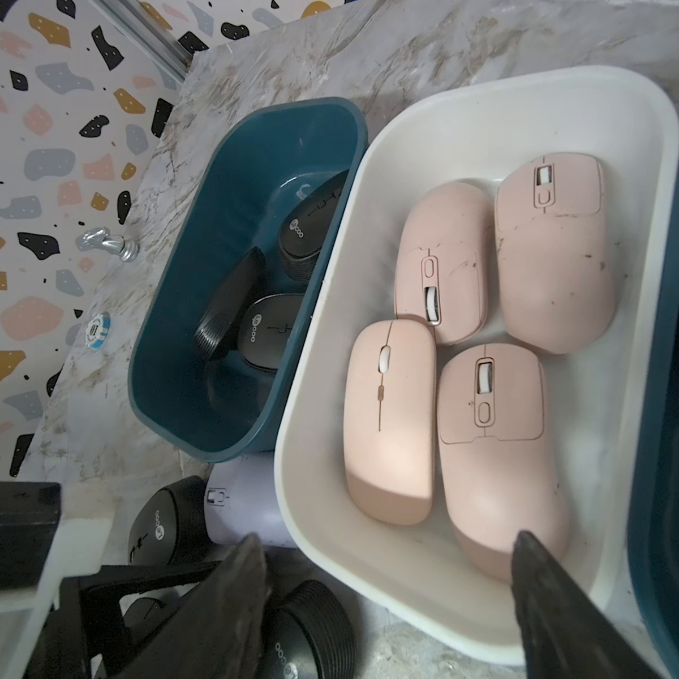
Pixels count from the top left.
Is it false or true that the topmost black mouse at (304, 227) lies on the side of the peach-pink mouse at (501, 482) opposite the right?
True
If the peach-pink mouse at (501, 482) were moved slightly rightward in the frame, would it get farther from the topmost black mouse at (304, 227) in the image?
Yes
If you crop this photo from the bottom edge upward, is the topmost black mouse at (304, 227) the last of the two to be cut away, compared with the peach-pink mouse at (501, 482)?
Yes
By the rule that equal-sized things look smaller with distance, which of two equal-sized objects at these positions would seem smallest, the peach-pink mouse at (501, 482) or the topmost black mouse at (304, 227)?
The topmost black mouse
